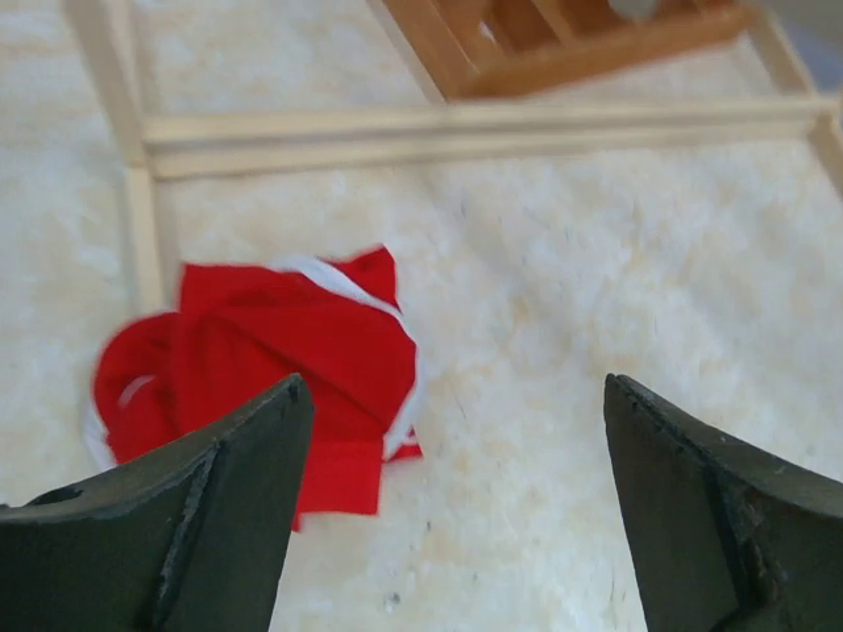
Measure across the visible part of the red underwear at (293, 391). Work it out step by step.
Actual span ≈ 15.8 cm
Endpoints: (92, 411), (418, 380)
Span in the image = sqrt((418 - 92)^2 + (411 - 380)^2) = 327 px
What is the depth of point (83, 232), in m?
0.330
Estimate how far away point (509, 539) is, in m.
0.328
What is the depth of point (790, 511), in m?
0.067
